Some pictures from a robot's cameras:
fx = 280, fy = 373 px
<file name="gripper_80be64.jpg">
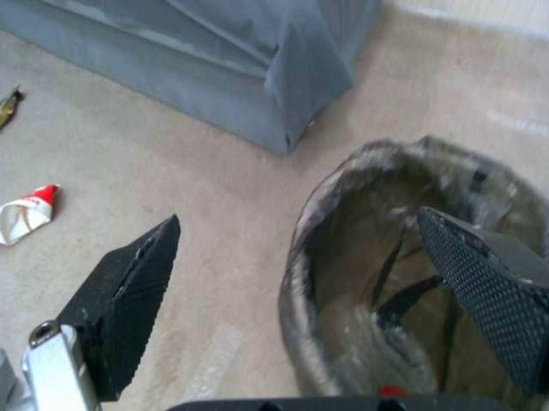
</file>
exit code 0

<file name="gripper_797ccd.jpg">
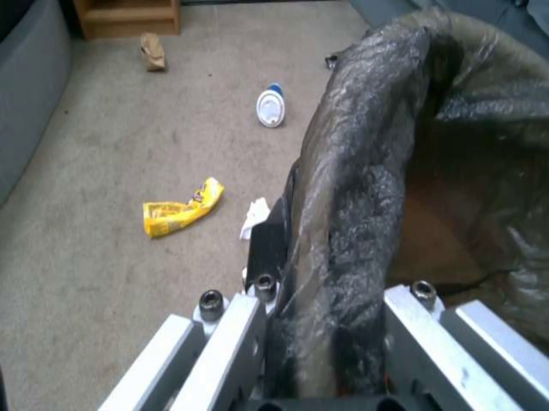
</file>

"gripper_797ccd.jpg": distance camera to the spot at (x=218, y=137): 84 centimeters
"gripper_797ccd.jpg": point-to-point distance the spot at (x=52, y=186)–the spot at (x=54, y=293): 26 centimeters
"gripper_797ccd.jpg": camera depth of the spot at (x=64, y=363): 46 centimeters
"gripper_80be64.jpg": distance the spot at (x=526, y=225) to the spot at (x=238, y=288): 44 centimeters
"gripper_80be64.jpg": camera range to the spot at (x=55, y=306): 51 centimeters
